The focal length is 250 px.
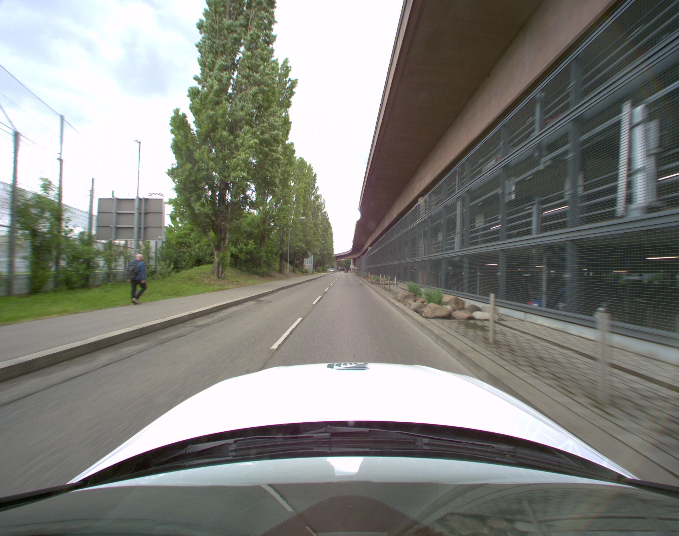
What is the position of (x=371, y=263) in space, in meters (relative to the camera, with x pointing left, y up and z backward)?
(-5.73, 0.56, -53.54)

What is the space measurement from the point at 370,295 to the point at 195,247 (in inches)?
785

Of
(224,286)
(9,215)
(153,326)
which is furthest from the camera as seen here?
(224,286)

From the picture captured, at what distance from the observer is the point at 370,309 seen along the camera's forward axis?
30.8 ft

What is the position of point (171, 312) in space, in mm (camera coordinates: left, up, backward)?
(5309, -1404, -7809)

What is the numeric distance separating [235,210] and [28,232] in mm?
10751

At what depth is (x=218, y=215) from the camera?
1888 cm

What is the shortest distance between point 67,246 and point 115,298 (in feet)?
16.4

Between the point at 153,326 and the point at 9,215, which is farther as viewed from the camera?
the point at 9,215

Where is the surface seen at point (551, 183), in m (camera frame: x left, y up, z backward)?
(-4.98, 1.96, -6.11)

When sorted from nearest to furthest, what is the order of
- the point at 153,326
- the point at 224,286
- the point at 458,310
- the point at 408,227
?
the point at 153,326, the point at 458,310, the point at 224,286, the point at 408,227

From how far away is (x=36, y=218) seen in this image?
9.83 meters

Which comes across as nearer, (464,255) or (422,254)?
(464,255)

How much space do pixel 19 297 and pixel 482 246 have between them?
1733 cm

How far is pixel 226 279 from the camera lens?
20.5 meters

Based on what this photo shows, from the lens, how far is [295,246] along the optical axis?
39.5m

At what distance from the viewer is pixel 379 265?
4000 centimetres

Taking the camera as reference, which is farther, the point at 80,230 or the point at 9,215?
the point at 80,230

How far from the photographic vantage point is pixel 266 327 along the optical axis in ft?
22.1

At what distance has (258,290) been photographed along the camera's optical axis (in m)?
16.0

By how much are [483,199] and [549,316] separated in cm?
467

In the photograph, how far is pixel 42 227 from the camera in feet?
33.8

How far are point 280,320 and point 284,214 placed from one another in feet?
76.4
